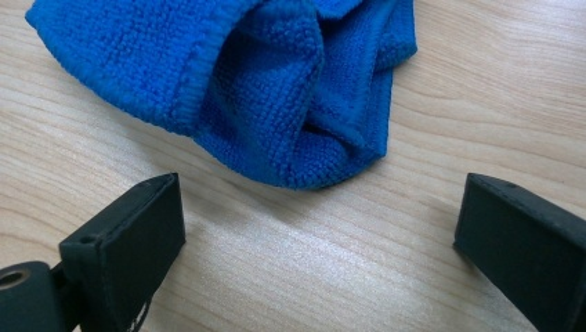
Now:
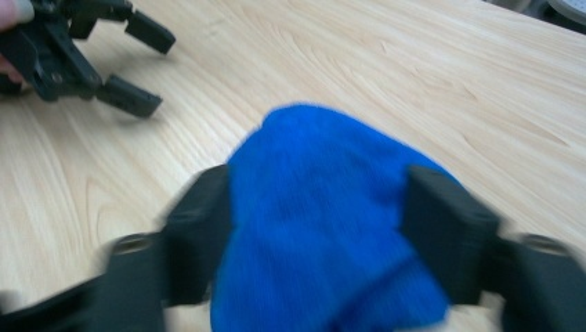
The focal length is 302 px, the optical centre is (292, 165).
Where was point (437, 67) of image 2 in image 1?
out of view
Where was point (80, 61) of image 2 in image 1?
moved
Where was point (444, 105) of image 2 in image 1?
out of view
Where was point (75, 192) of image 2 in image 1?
out of view
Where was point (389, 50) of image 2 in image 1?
out of view
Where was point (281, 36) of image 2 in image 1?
out of view
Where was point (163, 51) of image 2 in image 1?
out of view
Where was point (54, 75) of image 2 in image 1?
moved
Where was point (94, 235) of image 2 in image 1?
out of view
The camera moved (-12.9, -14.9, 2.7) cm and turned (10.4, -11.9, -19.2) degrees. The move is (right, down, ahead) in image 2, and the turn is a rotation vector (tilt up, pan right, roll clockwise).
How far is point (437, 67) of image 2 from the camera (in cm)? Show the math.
Match in image 1: out of view, so can't triangulate
Depth by eye ≈ 29.0 cm
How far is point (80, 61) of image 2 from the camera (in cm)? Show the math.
Match in image 1: it moved, so can't triangulate
Depth by eye ≈ 20.4 cm
